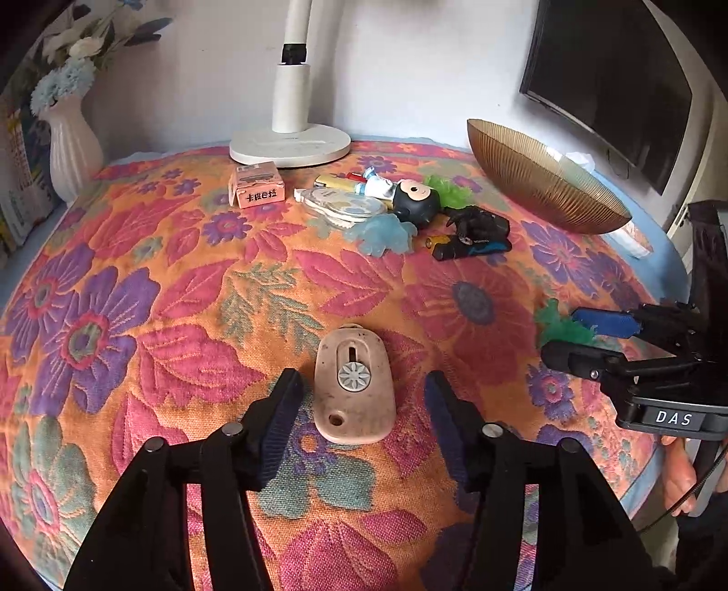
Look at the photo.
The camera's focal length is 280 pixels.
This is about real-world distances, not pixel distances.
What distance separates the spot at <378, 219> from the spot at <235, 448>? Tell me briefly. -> Looks like 15.9 centimeters.
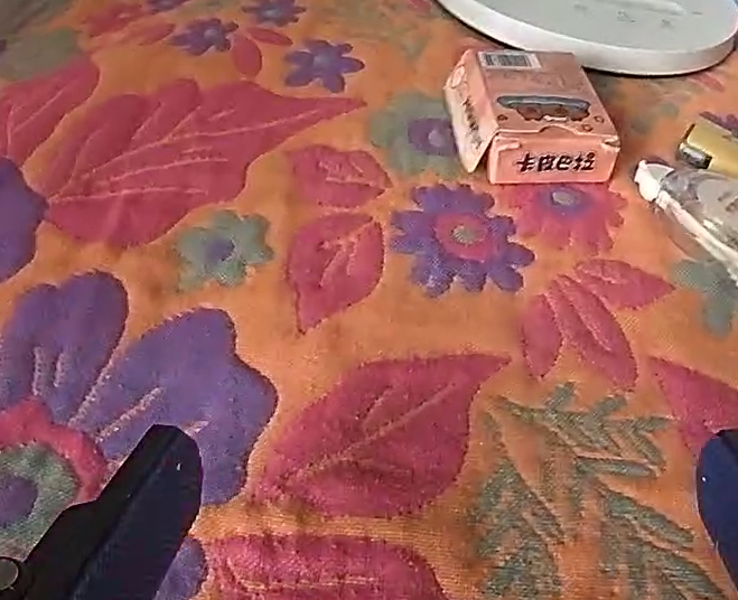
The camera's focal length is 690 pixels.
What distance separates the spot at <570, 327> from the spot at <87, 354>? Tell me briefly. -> Looks like 12.3 centimeters.
